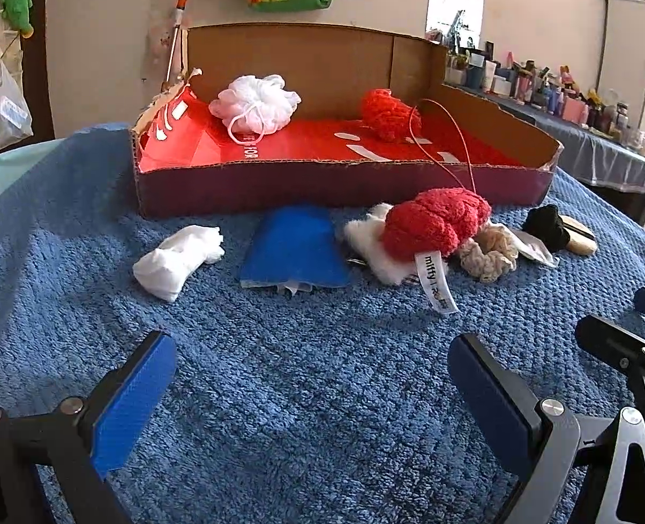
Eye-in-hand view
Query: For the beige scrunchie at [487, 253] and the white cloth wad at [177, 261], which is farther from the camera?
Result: The beige scrunchie.
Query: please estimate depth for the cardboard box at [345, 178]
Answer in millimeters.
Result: 209 millimeters.
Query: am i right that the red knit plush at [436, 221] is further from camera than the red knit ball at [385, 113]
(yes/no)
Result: No.
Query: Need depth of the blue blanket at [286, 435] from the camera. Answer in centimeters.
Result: 10.3 centimeters.
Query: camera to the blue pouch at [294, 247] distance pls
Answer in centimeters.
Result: 17.6 centimeters.
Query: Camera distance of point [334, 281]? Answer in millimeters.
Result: 167 millimeters.
